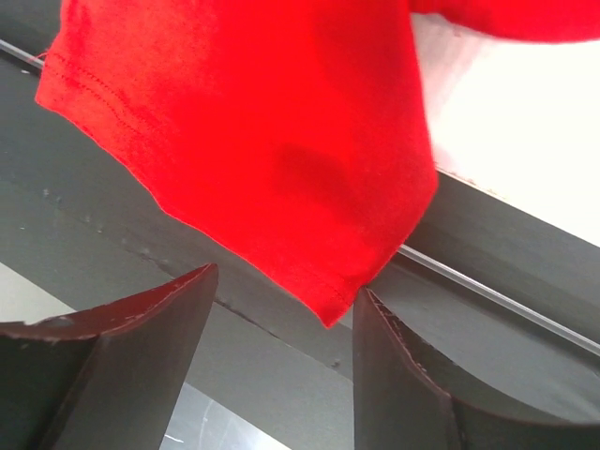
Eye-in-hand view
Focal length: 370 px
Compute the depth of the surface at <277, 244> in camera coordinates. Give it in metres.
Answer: 0.149m
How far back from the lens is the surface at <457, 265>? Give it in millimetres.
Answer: 130mm
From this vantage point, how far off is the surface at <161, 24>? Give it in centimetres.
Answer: 12.9cm
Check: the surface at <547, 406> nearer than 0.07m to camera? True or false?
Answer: False
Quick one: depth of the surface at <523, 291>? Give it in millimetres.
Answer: 126mm
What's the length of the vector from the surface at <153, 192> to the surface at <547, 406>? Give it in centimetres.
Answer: 18.3cm
